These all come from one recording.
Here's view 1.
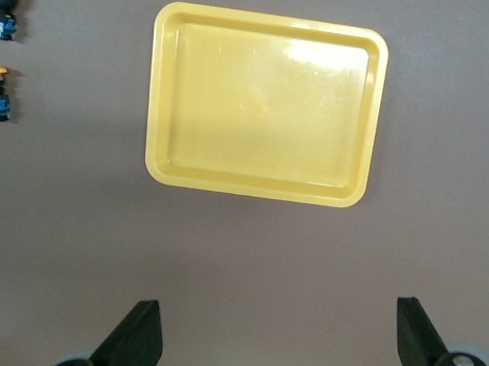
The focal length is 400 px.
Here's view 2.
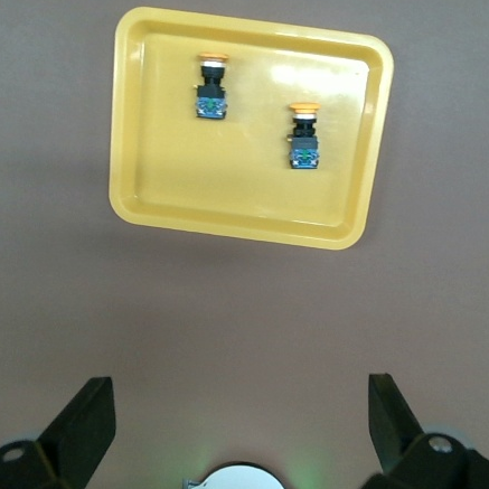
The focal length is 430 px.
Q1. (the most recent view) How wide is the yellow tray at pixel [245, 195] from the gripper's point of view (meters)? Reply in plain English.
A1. The estimated width of the yellow tray at pixel [245, 195] is 0.333m.

